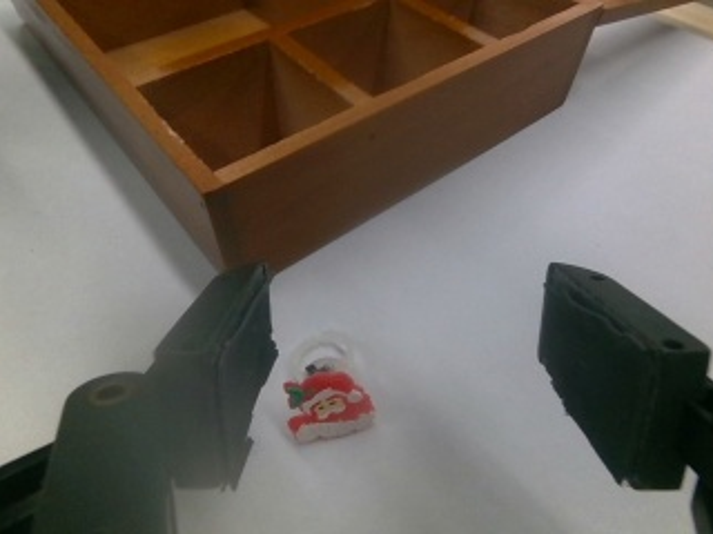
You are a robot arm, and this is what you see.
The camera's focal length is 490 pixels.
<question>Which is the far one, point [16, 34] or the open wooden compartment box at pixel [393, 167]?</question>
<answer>point [16, 34]</answer>
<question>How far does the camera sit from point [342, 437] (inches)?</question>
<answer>5.6 inches</answer>
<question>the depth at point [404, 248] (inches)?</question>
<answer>7.4 inches</answer>
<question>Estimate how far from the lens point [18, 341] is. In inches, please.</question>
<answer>6.4 inches</answer>
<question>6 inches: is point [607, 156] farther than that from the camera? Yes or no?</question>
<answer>yes</answer>
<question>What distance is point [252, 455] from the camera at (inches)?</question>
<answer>5.5 inches</answer>
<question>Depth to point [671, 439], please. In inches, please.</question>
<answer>2.5 inches</answer>
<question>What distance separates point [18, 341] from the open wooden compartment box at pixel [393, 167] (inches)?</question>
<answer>5.7 inches</answer>
